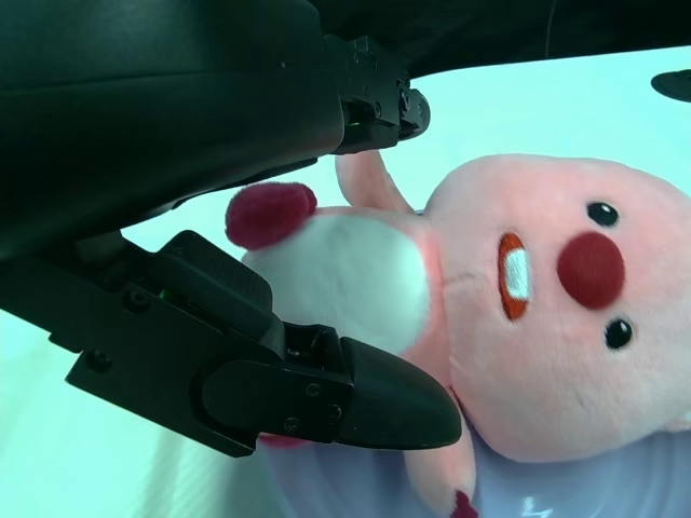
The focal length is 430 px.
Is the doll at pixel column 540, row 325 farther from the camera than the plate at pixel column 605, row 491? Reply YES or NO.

NO

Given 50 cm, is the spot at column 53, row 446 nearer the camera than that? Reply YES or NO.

YES

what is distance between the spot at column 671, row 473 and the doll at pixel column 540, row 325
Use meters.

0.108 m

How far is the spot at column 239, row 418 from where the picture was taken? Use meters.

0.088 m

